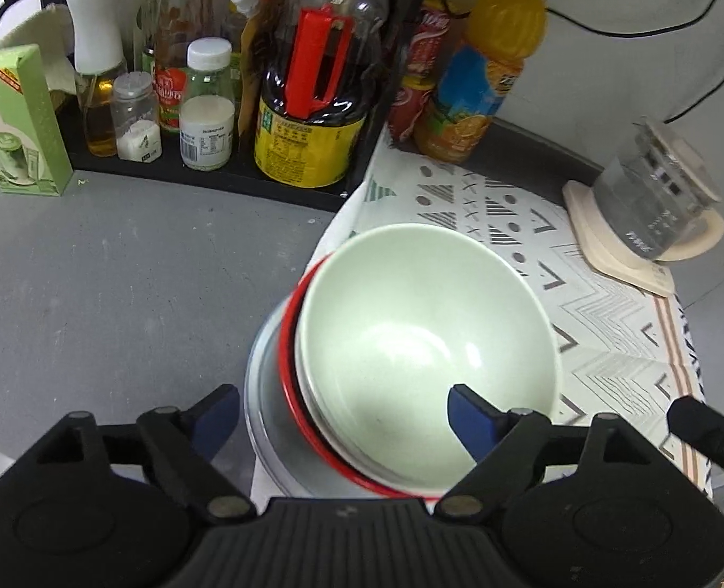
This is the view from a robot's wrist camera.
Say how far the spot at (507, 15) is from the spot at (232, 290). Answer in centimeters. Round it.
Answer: roughly 38 cm
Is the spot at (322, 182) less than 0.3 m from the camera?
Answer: no
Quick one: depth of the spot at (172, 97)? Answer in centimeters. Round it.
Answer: roughly 33 cm
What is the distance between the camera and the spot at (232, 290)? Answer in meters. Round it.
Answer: roughly 0.32 m
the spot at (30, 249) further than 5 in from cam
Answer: yes
